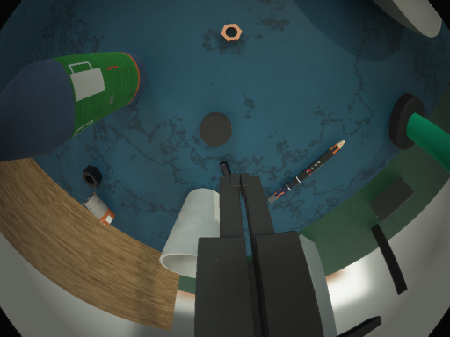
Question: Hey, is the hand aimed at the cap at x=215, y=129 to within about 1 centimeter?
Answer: nope

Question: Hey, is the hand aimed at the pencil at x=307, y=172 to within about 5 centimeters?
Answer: nope

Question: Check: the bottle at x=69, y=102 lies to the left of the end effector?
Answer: yep

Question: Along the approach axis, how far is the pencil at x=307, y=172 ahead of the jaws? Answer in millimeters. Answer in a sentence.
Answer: In the gripper's forward direction, the gap from the tips to the pencil at x=307, y=172 measures 47 millimeters.

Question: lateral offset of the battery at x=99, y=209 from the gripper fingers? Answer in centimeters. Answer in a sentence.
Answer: Centering the tool tip on the battery at x=99, y=209 calls for a sideways translation of 23.8 centimeters left.

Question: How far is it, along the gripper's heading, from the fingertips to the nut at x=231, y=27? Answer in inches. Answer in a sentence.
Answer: The remaining forward travel before the fingers are even with the nut at x=231, y=27 is 2.4 inches.

